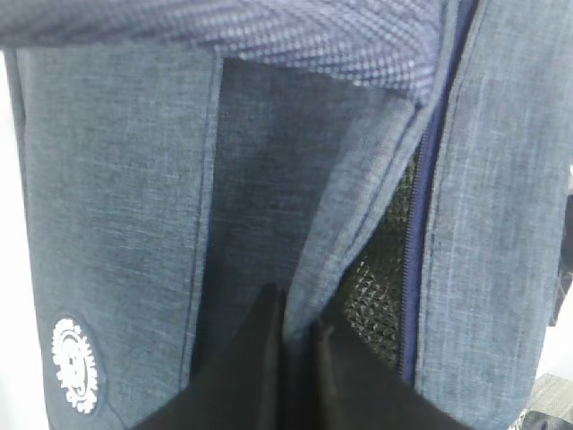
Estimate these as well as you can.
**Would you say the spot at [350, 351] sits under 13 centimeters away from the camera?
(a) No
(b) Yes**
b

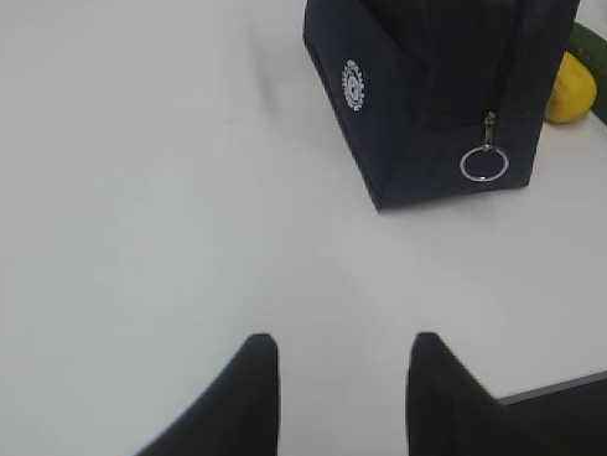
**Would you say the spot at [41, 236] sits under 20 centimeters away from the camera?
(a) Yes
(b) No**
b

